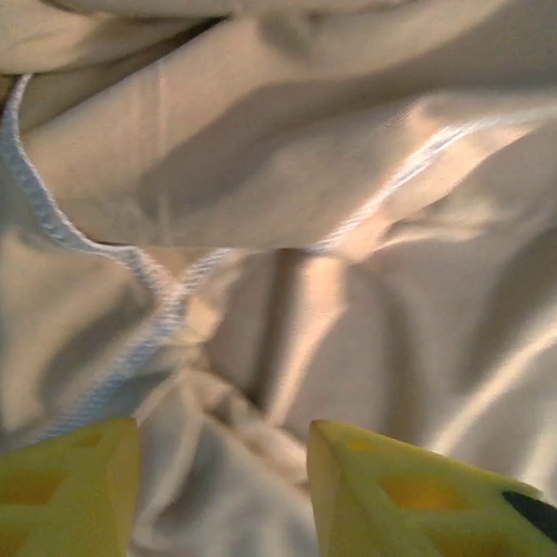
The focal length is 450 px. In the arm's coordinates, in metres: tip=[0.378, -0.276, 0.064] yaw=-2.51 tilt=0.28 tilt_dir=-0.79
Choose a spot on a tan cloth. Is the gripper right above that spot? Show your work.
Tan cloth: at (234, 223)
Spot straight below the gripper: (229, 357)
Error right in the picture ≈ 0.001 m
Error up in the picture ≈ 0.042 m
Picture right, in the arm's axes = (cos(yaw), sin(yaw)) = (cos(-2.51), sin(-2.51)) = (-0.807, -0.590)
Picture up, in the arm's axes = (-sin(yaw), cos(yaw)) = (0.590, -0.807)
Move = error right × picture right + error up × picture up = 0.001 × (-0.807, -0.590) + 0.042 × (0.590, -0.807) = (0.024, -0.034) m
Target = tip + move = (0.378, -0.276) + (0.024, -0.034) = (0.402, -0.310) m
Length of the move = √(0.024² + (-0.034)²) = 0.042 m
Lined up (within 0.02 m)? 0.042 ≥ 0.02, so no
